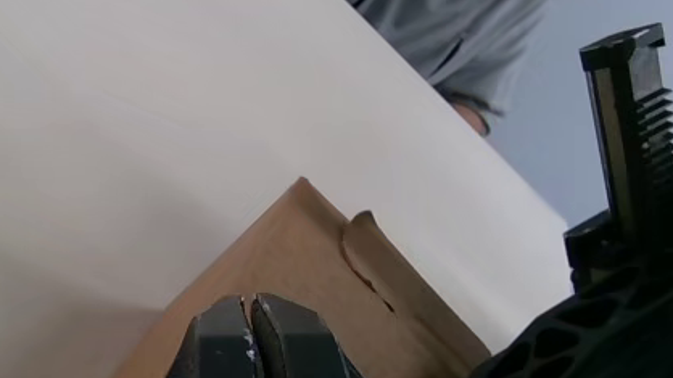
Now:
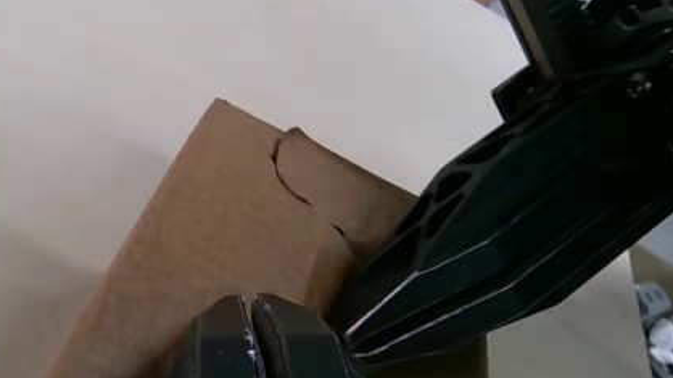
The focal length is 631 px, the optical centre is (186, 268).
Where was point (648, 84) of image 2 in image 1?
out of view
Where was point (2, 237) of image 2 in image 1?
[52, 253]
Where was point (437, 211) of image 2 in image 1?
moved
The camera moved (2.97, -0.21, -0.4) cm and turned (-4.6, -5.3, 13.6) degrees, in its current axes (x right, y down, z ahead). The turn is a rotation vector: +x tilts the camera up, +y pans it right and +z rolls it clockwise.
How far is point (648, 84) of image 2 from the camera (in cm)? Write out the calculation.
Match in image 1: out of view, so can't triangulate
Depth: about 11.6 cm
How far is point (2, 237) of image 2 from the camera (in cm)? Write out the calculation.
Match in image 1: (52, 253)
Lens distortion: small
Corrected for the turn = (52, 253) rotated by (4.6, 5.3, -13.6) degrees = (105, 228)
Parallax in x = 105 - 2 = 103 px
Pixels from centre = 105 - 186 = -81 px
Depth = (focal length * move right - pixels from centre * move ahead) / parallax = (631 * 2.97 - (-81) * (-0.4)) / 103 = (1874.07 - 32.4) / 103 = 1841.67 / 103 = 17.9 cm
